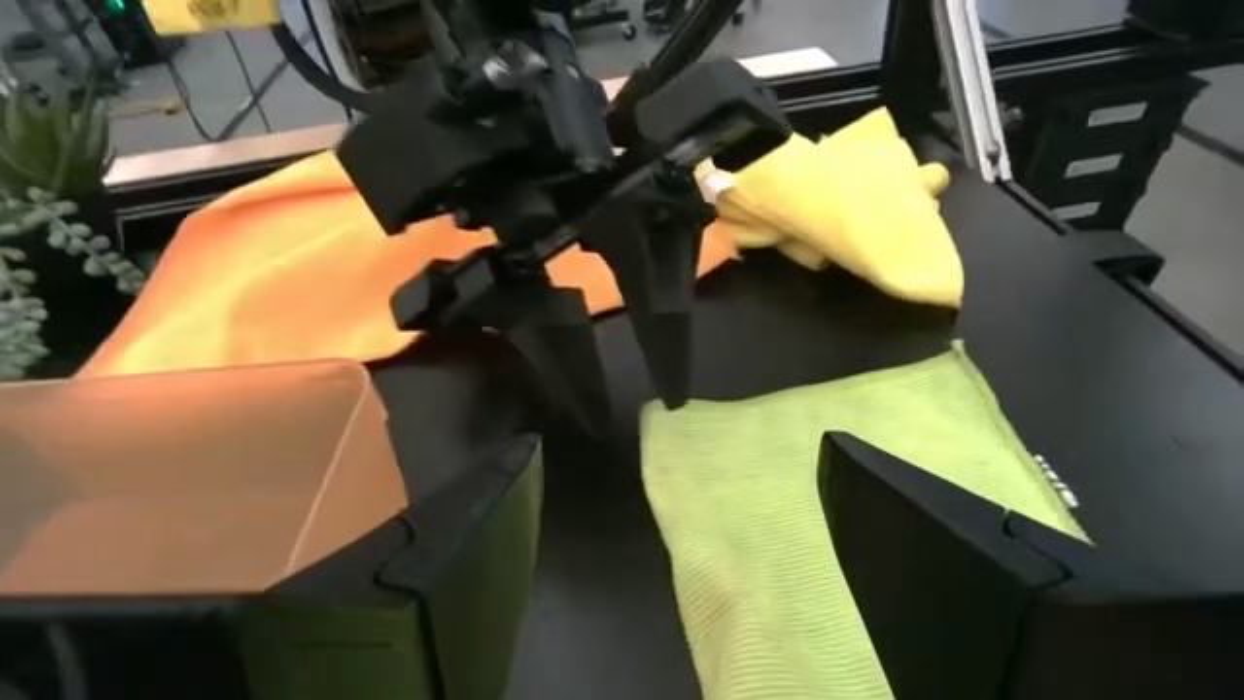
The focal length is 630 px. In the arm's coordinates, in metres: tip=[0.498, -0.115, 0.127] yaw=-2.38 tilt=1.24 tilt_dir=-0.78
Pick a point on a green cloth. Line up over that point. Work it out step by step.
Green cloth: at (766, 605)
Spot straight below the gripper: below the picture
Gap right in the picture ≈ 0.025 m
Gap up in the picture ≈ 0.037 m
Picture right, in the arm's axes = (cos(yaw), sin(yaw)) = (cos(-2.38), sin(-2.38)) = (-0.724, -0.690)
Picture up, in the arm's axes = (-sin(yaw), cos(yaw)) = (0.690, -0.724)
Move = gap right × picture right + gap up × picture up = 0.025 × (-0.724, -0.690) + 0.037 × (0.690, -0.724) = (0.007, -0.044) m
Target = tip + move = (0.498, -0.115) + (0.007, -0.044) = (0.505, -0.159) m
Length of the move = √(0.007² + (-0.044)²) = 0.045 m
Already lined up (within 0.02 m)? 0.045 ≥ 0.02, so no
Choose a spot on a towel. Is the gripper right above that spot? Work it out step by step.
Towel: at (830, 201)
Spot straight below the gripper: below the picture
Gap right in the picture ≈ 0.087 m
Gap up in the picture ≈ 0.223 m
Picture right, in the arm's axes = (cos(yaw), sin(yaw)) = (cos(-2.38), sin(-2.38)) = (-0.724, -0.690)
Picture up, in the arm's axes = (-sin(yaw), cos(yaw)) = (0.690, -0.724)
Move = gap right × picture right + gap up × picture up = 0.087 × (-0.724, -0.690) + 0.223 × (0.690, -0.724) = (0.091, -0.221) m
Target = tip + move = (0.498, -0.115) + (0.091, -0.221) = (0.589, -0.336) m
Length of the move = √(0.091² + (-0.221)²) = 0.239 m
Lined up (within 0.02 m)? 0.239 ≥ 0.02, so no
